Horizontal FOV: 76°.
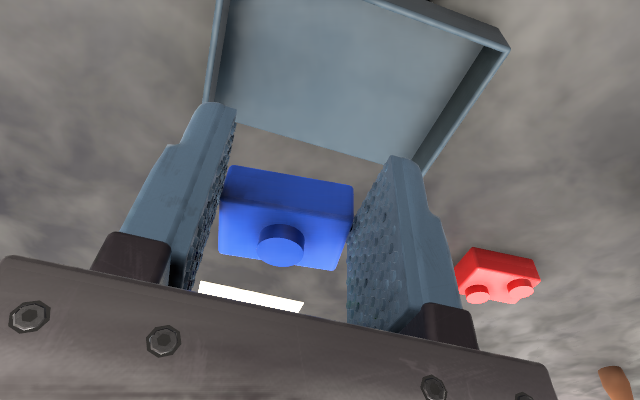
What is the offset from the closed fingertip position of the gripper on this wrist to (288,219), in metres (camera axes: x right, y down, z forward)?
(-0.004, 0.014, 0.004)

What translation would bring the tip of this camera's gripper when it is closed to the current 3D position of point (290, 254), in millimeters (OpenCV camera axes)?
(-3, 26, 8)

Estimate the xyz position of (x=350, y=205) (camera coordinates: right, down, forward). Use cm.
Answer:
(1.0, 0.2, 13.9)

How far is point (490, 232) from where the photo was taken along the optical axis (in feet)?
0.922

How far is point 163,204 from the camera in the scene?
0.082 metres

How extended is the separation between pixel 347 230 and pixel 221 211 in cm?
4.2

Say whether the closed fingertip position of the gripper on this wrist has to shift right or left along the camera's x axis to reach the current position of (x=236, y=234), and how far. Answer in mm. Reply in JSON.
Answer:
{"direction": "left", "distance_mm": 23}

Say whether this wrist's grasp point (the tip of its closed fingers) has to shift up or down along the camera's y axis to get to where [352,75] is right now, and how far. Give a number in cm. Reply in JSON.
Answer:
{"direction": "up", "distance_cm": 5.4}

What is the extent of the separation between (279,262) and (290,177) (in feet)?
0.098

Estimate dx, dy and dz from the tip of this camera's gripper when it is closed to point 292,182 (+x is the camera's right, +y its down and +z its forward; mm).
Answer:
(-3, 1, 10)

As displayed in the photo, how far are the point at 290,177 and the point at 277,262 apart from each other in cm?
3.0

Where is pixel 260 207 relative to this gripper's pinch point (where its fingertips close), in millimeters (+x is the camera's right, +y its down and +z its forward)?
(-13, 10, 1)

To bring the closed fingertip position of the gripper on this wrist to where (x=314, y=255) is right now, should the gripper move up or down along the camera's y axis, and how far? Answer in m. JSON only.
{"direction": "down", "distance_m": 0.028}

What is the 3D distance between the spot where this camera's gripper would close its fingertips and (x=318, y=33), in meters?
0.088

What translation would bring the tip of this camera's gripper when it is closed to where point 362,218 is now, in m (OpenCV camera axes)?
(0.020, 0.013, 0.001)

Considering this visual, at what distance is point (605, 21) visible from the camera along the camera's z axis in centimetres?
17.9

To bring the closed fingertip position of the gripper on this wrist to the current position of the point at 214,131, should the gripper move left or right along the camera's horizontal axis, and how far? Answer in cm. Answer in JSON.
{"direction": "left", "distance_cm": 2.0}

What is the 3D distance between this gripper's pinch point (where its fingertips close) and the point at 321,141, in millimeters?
101

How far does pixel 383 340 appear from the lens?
7.0 cm

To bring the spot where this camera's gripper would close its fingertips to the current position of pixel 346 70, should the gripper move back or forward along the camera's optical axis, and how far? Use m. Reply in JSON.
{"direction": "forward", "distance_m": 0.067}
